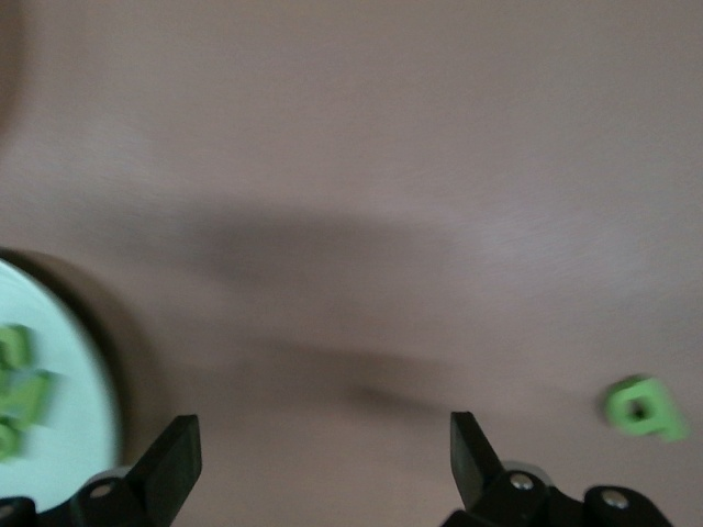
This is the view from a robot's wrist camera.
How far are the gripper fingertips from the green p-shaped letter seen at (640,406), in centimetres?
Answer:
Distance from the claw tips to the green p-shaped letter seen at (640,406) is estimated at 15.5 cm.
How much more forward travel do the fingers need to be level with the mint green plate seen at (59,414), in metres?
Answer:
The approach depth from the fingertips to the mint green plate seen at (59,414) is about 0.062 m.
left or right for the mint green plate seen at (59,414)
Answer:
With respect to the fingers, the mint green plate seen at (59,414) is located on the left.
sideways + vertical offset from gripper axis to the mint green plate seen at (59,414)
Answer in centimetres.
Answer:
The in-plane displacement from the gripper axis to the mint green plate seen at (59,414) amounts to 14.8 cm to the left and 2.8 cm down.
